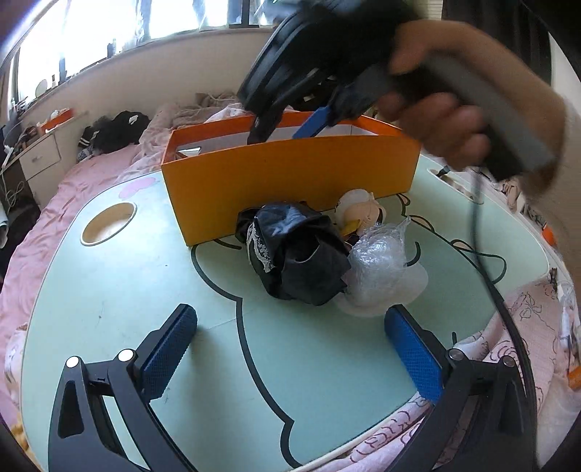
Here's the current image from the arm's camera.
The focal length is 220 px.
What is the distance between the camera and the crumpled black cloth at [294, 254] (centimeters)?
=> 10.2
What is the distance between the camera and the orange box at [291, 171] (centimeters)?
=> 15.7
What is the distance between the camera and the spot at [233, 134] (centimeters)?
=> 23.8
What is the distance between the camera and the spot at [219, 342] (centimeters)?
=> 10.6
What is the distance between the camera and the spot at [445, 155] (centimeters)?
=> 9.4
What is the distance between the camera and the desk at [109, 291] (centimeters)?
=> 12.3
